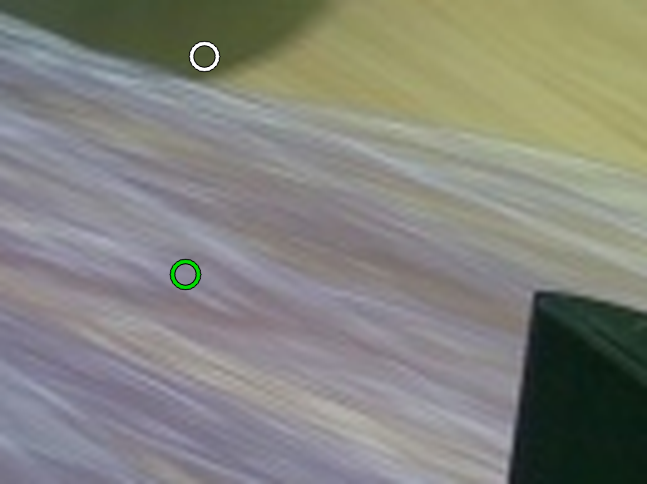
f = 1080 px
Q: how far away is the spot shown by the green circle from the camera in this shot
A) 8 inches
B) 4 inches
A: A
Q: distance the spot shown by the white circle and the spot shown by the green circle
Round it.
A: 2 inches.
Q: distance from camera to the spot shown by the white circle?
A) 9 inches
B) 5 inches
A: A
